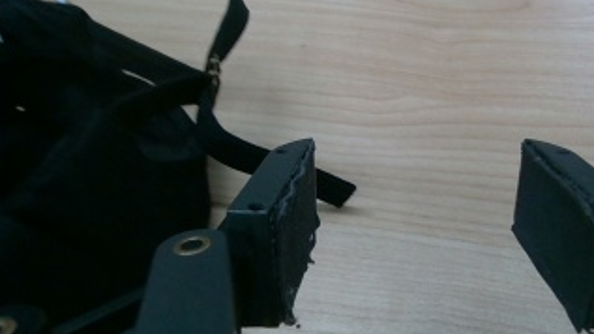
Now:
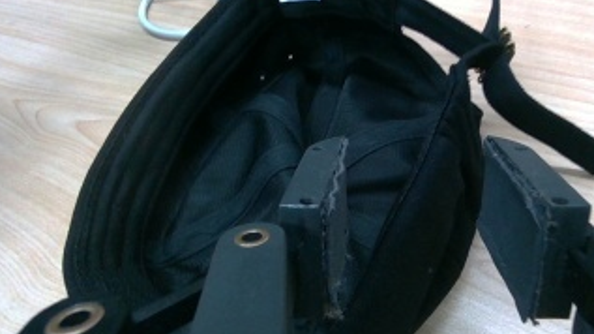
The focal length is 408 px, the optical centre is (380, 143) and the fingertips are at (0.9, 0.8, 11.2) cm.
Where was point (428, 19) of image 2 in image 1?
[126, 54]
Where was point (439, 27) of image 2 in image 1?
[139, 62]
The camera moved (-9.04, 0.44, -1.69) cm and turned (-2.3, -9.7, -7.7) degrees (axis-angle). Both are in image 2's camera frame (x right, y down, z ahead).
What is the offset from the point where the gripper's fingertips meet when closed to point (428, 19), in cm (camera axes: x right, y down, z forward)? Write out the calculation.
In image 1: (126, 54)
Lens distortion: small
With the camera's turn undone = (126, 54) rotated by (2.3, 9.7, 7.7) degrees = (225, 18)
Shift in x = 225 - 428 = -203 px
Pixels from centre = 225 - 380 = -155 px
Depth = (focal length · move right - pixels from centre · move ahead) / shift = (408 · (-9.04) - (-155) · (-1.69)) / (-203) = (-3688.32 - 261.95) / (-203) = -3950.27 / (-203) = 19.5 cm
Right of the camera = (x - centre x) · depth / focal length = (428 - 380) · 19.5 / 408 = 2.3 cm
Down from the camera = (y - centre y) · depth / focal length = (19 - 143) · 19.5 / 408 = -5.9 cm
From the fingertips = (right, down, depth) - fingertips = (2.3, -5.9, 19.5) - (0.9, 0.8, 11.2) = (1.4, -6.7, 8.3) cm
Would closing now pinch that exact spot? no
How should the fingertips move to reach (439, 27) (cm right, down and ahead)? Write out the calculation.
In image 1: (139, 62)
Lens distortion: small
With the camera's turn undone = (139, 62) rotated by (2.3, 9.7, 7.7) degrees = (235, 27)
Shift in x = 235 - 439 = -204 px
Pixels from centre = 235 - 380 = -145 px
Depth = (focal length · move right - pixels from centre · move ahead) / shift = (408 · (-9.04) - (-145) · (-1.69)) / (-204) = (-3688.32 - 245.05) / (-204) = -3933.37 / (-204) = 19.3 cm
Right of the camera = (x - centre x) · depth / focal length = (439 - 380) · 19.3 / 408 = 2.8 cm
Down from the camera = (y - centre y) · depth / focal length = (27 - 143) · 19.3 / 408 = -5.5 cm
From the fingertips = (right, down, depth) - fingertips = (2.8, -5.5, 19.3) - (0.9, 0.8, 11.2) = (1.9, -6.3, 8.1) cm
Would closing now pinch that exact spot? no
